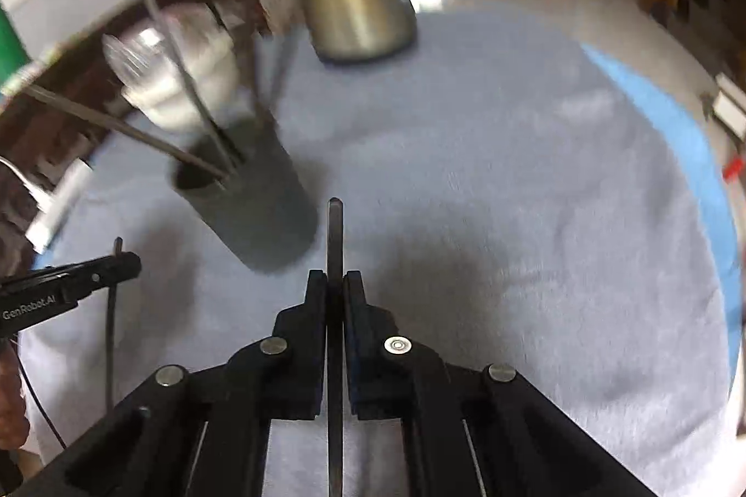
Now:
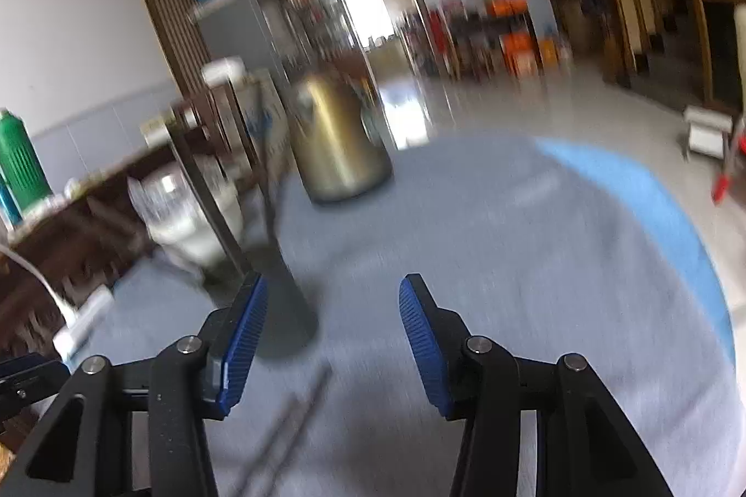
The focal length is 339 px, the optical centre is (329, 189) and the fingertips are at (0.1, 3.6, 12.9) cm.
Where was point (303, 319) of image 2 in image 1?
[301, 222]
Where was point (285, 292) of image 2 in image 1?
[282, 186]
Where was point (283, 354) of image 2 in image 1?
[277, 261]
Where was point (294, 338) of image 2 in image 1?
[291, 245]
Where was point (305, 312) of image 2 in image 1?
[304, 208]
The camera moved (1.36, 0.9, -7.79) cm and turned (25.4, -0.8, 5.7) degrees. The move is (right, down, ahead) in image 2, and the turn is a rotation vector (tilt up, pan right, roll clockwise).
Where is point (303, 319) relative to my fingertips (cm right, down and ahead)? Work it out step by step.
Same point in image 1: (301, 222)
Lens distortion: too large to triangulate
Depth by eye ≈ 29.0 cm
Right of the camera ≈ -2.4 cm
Down from the camera ≈ 11.8 cm
From the fingertips = (right, down, depth) − fingertips = (-2.4, 11.8, 29.0) − (0.1, 3.6, 12.9) = (-2.5, 8.2, 16.1) cm
Between the fingers? no
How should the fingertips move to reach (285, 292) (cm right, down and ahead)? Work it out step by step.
Same point in image 1: (282, 186)
Lens distortion: small
With the camera's turn undone = (282, 186) rotated by (-25.4, 0.8, -5.7) degrees = (290, 351)
Shift in y = 351 − 292 = 59 px
Pixels from centre = 351 − 189 = 162 px
Depth = (focal length × move down − pixels from centre × move ahead) / shift = (339 × 0.9 − 162 × (-7.79)) / 59 = (305.1 − (-1261.98)) / 59 = 1567.08 / 59 = 26.6 cm
Right of the camera ≈ -3.6 cm
Down from the camera ≈ 8.5 cm
From the fingertips = (right, down, depth) − fingertips = (-3.6, 8.5, 26.6) − (0.1, 3.6, 12.9) = (-3.7, 4.9, 13.7) cm
Between the fingers? no
